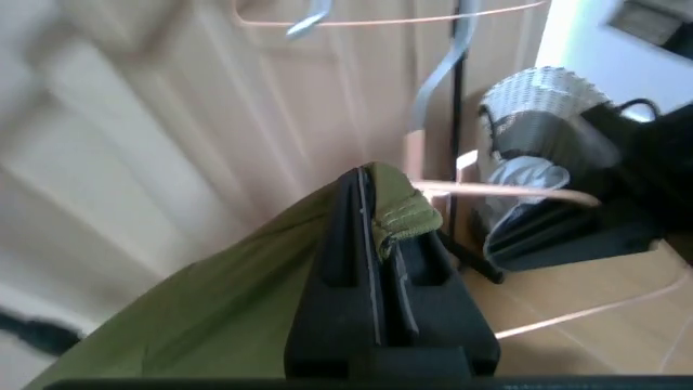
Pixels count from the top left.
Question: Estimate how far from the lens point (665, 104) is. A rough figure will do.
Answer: Approx. 1244 millimeters

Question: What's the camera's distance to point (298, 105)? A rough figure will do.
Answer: Approx. 730 millimeters

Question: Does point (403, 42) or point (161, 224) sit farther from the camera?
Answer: Point (403, 42)

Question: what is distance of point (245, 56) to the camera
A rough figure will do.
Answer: Approx. 576 millimeters

